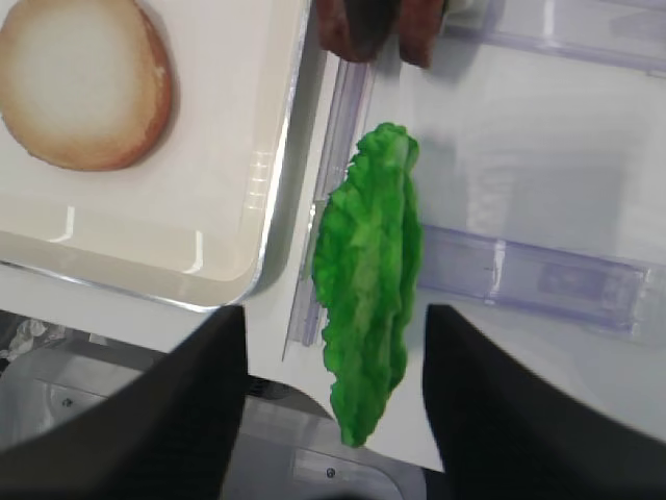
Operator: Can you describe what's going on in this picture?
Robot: A wrist camera looks down past two dark, blurry gripper fingers at a ruffled green piece that looks like lettuce. To the left, a round bun-like item sits in a cream tray, and clear plastic pieces lie on a white surface to the right. Part of a reddish-brown object shows at the top edge.
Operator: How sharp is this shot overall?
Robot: Somewhat soft, with blurry gripper fingers
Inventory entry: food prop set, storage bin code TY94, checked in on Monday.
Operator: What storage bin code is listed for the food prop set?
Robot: TY94
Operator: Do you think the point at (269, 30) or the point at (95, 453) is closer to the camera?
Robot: the point at (95, 453)
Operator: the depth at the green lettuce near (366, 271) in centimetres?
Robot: approx. 18.9 cm
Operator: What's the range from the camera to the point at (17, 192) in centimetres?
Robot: approx. 29.2 cm
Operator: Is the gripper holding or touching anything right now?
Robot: No, its fingers look open, with a visible gap on either side of the green leafy piece between them.
